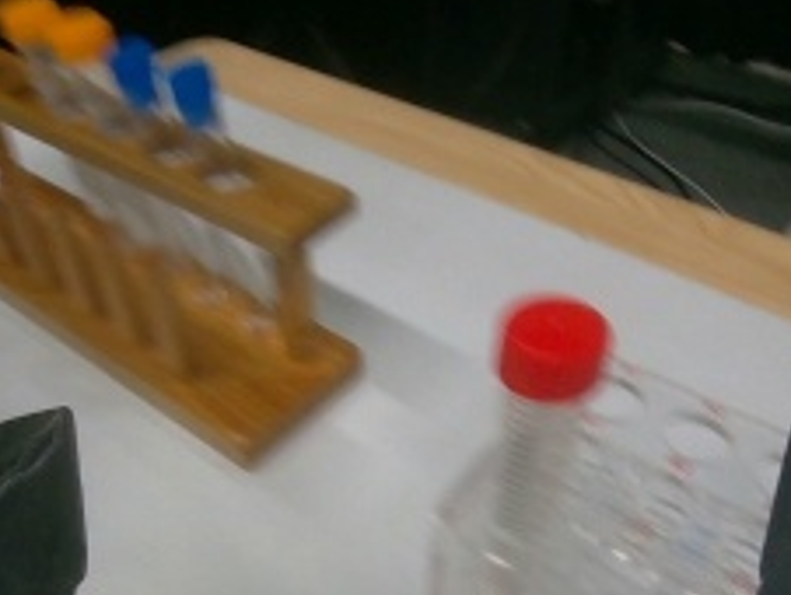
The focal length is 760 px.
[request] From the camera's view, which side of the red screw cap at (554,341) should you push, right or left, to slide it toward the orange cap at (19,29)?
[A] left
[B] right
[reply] B
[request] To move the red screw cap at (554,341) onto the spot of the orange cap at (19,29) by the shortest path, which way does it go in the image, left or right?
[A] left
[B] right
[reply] A
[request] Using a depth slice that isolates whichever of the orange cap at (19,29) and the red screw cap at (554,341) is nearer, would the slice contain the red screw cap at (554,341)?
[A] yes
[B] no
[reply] A
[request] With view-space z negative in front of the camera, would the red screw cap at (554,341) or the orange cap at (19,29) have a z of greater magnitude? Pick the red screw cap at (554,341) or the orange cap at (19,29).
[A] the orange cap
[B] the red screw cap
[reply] A
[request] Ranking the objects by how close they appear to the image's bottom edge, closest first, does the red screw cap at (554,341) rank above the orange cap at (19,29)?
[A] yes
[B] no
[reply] A
